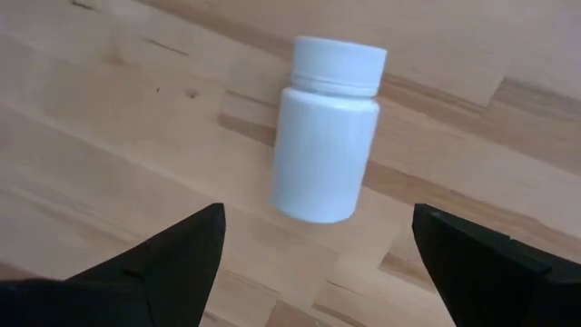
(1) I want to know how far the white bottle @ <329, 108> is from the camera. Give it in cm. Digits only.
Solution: 10.4
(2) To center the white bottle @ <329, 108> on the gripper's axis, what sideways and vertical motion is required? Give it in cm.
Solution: 0.2 to the right, 3.8 up
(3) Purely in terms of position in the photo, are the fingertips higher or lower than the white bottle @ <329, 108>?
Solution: lower
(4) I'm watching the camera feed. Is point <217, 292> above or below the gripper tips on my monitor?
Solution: below
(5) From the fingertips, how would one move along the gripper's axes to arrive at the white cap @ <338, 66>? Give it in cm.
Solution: 0.4 to the right, 5.2 up, 1.0 forward
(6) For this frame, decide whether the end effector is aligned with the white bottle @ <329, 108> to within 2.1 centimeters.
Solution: no
